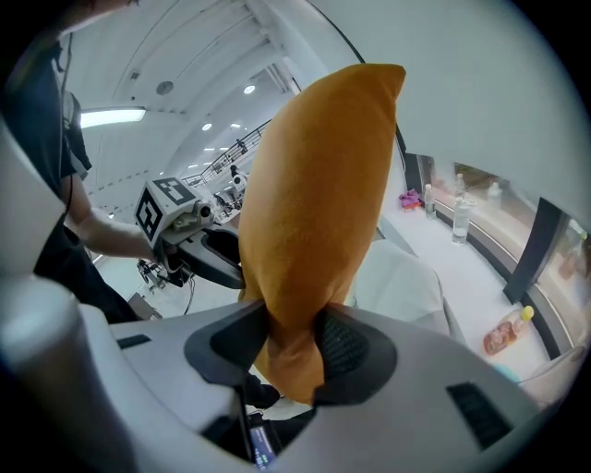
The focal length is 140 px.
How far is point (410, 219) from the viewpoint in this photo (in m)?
0.80

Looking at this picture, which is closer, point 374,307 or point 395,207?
point 374,307

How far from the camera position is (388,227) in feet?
3.26

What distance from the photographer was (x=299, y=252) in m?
0.08

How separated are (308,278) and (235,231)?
18.4 cm

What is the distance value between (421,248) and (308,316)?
33.20 inches

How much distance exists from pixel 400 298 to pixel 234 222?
262.3 cm

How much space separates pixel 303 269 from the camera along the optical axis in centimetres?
8.4

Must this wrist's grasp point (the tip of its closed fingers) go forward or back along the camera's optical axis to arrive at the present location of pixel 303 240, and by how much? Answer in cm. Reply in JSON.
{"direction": "back", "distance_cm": 2.5}

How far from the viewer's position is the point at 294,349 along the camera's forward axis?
91 mm

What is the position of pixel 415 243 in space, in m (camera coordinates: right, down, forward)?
(0.684, 0.050, 0.642)

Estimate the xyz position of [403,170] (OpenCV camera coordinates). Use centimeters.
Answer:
(82.6, -48.5, 84.3)

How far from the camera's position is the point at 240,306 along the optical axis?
0.08 m

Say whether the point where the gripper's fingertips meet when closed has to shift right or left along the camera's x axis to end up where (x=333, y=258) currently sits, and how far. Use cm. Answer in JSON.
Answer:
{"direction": "right", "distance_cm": 3.2}

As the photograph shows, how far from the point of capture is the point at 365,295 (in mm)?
687

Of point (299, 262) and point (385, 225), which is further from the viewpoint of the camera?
point (385, 225)

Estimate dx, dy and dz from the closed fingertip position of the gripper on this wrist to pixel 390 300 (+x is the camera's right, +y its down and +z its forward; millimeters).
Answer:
(447, 249, 422)

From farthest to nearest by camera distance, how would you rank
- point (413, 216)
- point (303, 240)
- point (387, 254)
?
point (413, 216), point (387, 254), point (303, 240)

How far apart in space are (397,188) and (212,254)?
1259mm

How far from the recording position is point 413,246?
0.64 m

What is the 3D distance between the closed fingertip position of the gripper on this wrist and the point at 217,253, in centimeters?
10.7

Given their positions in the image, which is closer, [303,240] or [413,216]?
[303,240]

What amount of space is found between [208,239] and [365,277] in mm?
752

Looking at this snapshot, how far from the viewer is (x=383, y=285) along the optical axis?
0.58 m

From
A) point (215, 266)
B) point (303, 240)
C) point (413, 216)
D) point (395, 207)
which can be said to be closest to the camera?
point (303, 240)

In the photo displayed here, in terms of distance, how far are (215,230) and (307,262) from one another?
179 mm

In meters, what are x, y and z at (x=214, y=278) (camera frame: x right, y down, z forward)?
(-0.094, 0.052, 0.150)
